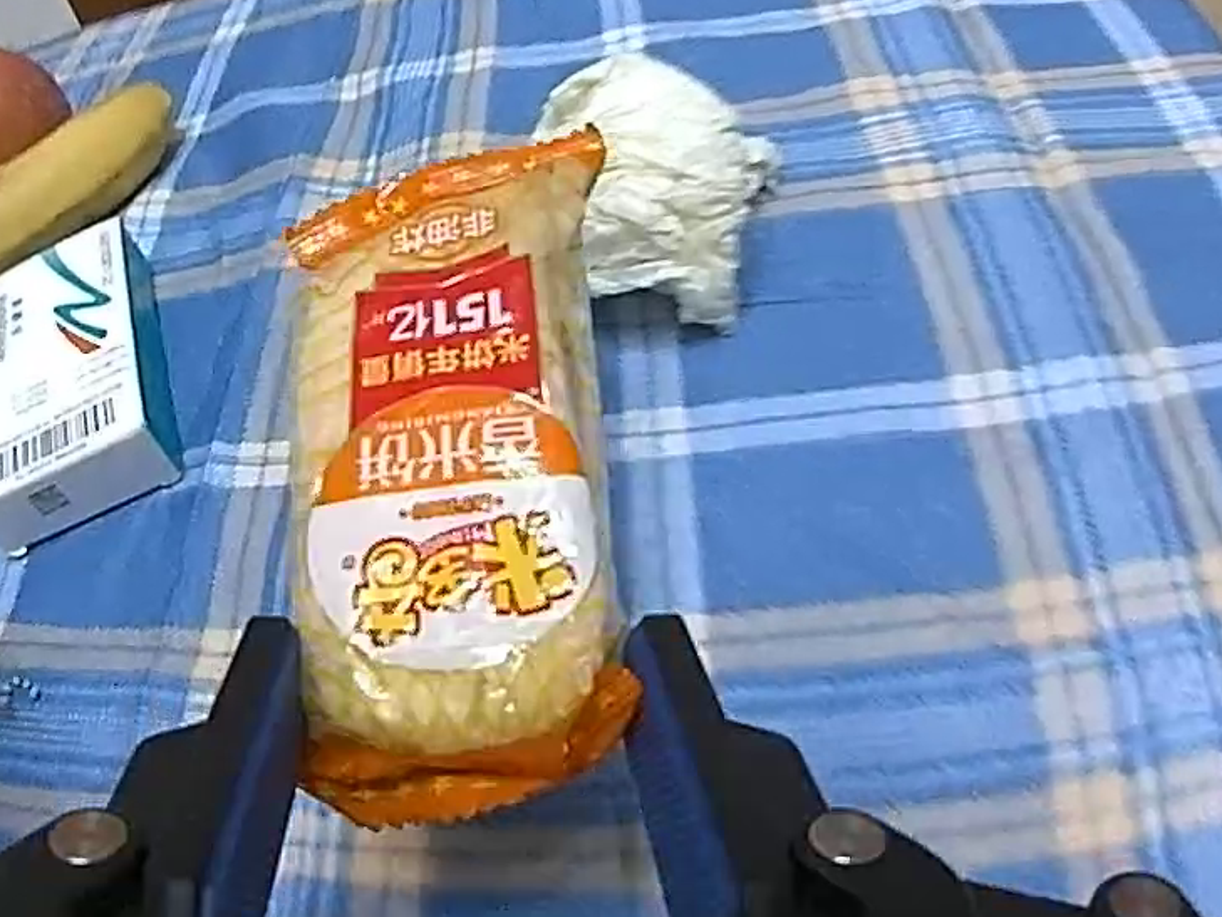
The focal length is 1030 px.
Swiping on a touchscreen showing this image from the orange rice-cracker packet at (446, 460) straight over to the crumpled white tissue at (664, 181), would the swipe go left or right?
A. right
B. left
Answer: A
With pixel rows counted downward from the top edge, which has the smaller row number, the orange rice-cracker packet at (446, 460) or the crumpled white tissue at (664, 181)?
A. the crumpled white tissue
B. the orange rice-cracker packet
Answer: A
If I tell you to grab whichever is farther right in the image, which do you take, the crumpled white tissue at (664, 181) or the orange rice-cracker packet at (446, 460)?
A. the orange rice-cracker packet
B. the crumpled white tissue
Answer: B
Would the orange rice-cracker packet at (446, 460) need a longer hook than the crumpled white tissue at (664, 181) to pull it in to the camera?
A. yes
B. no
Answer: B
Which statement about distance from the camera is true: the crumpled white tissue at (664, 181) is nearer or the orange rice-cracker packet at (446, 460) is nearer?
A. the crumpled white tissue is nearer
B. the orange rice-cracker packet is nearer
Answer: B
